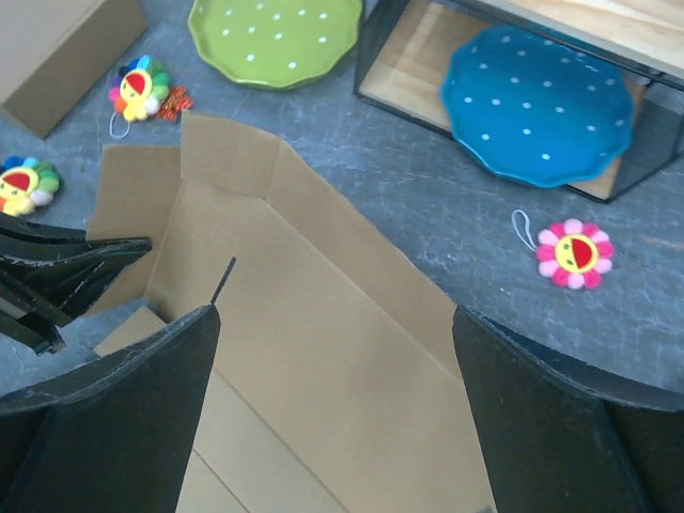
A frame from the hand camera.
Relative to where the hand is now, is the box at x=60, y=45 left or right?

Left.

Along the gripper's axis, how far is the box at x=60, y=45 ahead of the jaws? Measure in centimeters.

34.7 cm.

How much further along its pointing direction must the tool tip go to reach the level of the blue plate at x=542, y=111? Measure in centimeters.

32.0 cm.

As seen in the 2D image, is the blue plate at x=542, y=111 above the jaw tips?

Yes.

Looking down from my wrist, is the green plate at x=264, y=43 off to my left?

Yes.

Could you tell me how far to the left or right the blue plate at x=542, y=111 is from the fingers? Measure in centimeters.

21.8 cm to the right.

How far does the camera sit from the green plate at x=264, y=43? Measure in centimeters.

47.7 cm.

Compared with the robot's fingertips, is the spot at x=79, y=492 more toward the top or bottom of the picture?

Bottom.

